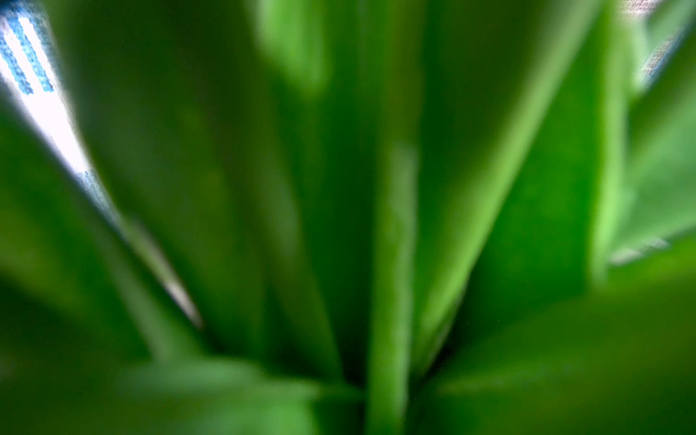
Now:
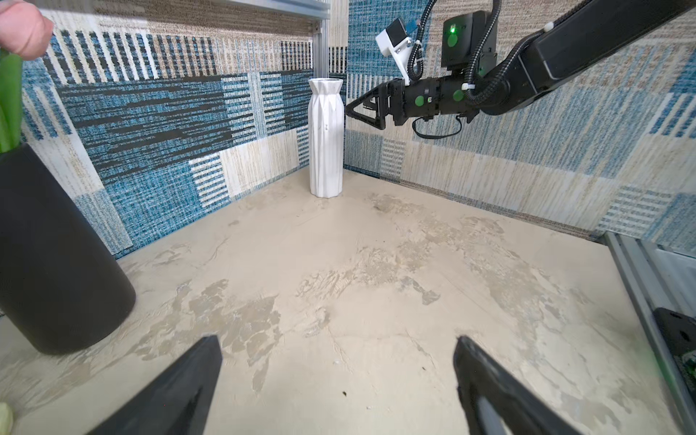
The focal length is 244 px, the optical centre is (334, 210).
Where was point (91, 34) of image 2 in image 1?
out of view
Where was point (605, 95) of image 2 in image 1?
out of view
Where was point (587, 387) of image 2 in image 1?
out of view
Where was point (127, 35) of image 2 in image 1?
out of view
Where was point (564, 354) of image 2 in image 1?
out of view
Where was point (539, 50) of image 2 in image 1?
moved
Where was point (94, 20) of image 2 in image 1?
out of view
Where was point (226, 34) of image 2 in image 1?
out of view
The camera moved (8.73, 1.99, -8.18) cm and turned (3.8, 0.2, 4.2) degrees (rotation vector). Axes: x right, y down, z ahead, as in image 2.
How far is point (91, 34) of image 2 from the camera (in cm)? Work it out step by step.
Same point in image 1: out of view, so can't triangulate
Estimated depth: about 34.7 cm
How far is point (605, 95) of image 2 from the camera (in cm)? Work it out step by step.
Same point in image 1: out of view, so can't triangulate
Estimated depth: about 42.8 cm
